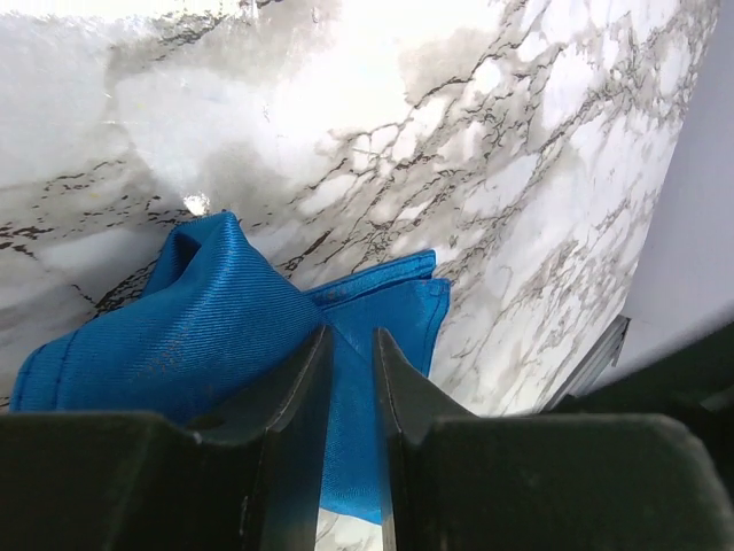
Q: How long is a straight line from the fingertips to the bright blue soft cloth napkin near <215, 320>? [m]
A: About 0.055 meters from the bright blue soft cloth napkin near <215, 320>.
